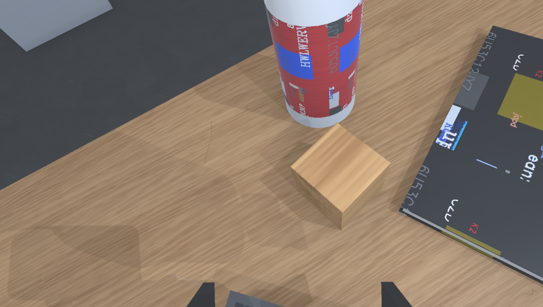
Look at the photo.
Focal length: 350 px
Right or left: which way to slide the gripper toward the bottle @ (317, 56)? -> Right
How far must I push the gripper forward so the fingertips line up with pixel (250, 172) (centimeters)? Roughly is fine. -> 10 centimeters
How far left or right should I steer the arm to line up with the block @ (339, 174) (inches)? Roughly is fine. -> Right: 1 inch
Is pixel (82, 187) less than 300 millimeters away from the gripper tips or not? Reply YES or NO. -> YES
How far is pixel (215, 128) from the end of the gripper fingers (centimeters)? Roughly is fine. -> 16 centimeters
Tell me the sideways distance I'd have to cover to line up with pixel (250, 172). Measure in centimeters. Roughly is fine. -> Left: 3 centimeters
